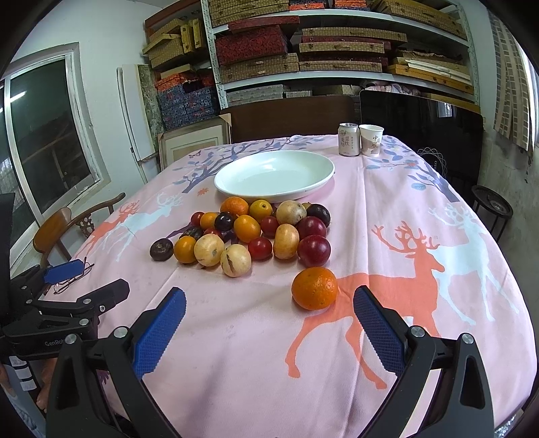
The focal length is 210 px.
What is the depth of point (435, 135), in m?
0.887
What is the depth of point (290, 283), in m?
0.229
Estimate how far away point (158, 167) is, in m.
1.521
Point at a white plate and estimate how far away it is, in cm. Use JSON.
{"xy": [278, 175], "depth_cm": 45.8}
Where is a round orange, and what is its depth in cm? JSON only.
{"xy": [315, 288], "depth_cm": 17.9}
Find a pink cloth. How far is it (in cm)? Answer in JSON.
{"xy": [229, 374], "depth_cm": 14.9}
